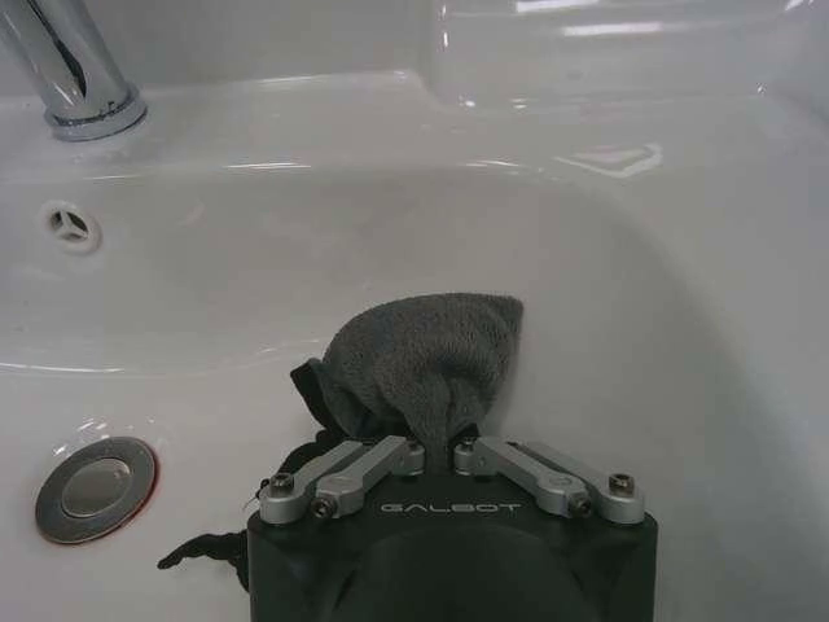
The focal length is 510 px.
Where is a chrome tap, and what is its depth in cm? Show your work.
Position in the image: (75, 70)
Endpoints: (31, 83), (103, 43)
Apparent span = √((103 - 31)² + (83 - 43)²) = 82 px
Real span ≈ 4.2 cm
Depth = focal length · real span / apparent span = 510 · 4.2 / 82 = 26.1 cm
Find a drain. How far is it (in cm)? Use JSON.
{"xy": [95, 487], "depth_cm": 26.8}
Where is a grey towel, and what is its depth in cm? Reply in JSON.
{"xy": [422, 362], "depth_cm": 17.4}
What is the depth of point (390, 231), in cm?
24.1
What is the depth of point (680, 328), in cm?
15.5
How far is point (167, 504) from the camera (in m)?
0.26
